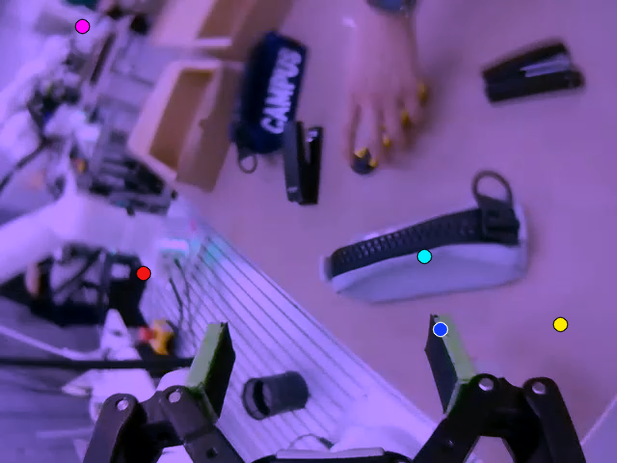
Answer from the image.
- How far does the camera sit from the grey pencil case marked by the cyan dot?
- ~0.30 m
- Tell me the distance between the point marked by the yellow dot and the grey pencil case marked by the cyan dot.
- ~0.16 m
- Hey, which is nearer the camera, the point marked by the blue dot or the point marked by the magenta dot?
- the point marked by the blue dot
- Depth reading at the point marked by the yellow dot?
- ~0.28 m
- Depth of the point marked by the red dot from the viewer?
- ~2.17 m
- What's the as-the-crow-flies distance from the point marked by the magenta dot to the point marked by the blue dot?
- ~6.66 m
